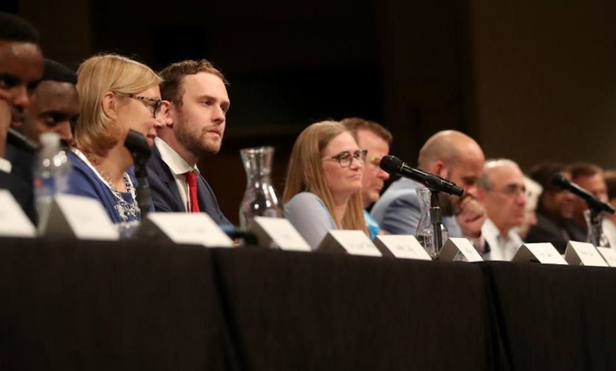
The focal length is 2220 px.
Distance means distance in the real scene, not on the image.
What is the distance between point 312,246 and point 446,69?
12830mm

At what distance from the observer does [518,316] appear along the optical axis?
520cm

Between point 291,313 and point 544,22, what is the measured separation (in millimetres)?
15227

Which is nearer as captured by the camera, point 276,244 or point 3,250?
point 3,250

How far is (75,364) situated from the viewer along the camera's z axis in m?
2.88

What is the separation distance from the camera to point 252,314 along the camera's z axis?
3.51 m

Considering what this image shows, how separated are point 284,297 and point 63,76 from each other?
1.01m

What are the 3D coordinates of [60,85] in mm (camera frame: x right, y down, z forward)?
(-491, -198, 4397)

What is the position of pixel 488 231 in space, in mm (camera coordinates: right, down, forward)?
(870, 222, 10691)

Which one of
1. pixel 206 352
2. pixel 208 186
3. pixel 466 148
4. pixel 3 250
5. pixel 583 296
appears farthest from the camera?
pixel 466 148

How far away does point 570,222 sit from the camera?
1262 centimetres

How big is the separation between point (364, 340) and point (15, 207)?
4.28 feet

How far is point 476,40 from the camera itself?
1848 cm

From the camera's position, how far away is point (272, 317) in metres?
3.60

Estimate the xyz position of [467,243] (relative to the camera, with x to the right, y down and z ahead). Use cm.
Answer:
(40, 15, 552)

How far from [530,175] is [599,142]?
14.8ft

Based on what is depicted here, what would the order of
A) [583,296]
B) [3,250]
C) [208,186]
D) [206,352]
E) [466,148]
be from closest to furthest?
[3,250] → [206,352] → [583,296] → [208,186] → [466,148]

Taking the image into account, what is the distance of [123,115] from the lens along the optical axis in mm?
6018

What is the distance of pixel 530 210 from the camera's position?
44.7ft

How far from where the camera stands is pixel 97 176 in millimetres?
5793

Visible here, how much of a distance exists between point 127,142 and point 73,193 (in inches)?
34.0

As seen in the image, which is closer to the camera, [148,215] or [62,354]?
[62,354]

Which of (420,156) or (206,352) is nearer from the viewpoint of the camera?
(206,352)
